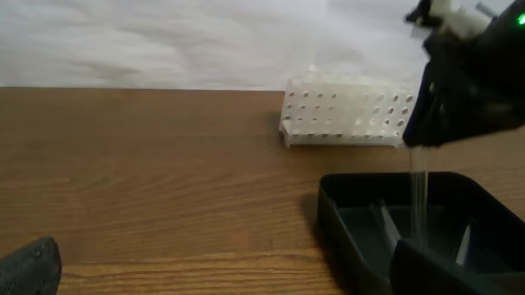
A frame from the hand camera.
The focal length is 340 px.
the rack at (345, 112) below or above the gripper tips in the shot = Above.
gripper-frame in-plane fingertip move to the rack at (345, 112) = Right: 0.164 meters / down: 0.113 meters.
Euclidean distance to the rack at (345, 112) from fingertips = 0.432 meters.
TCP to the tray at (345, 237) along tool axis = 0.157 meters.
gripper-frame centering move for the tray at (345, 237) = Right: 0.103 meters / down: 0.139 meters.
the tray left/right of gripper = Right.
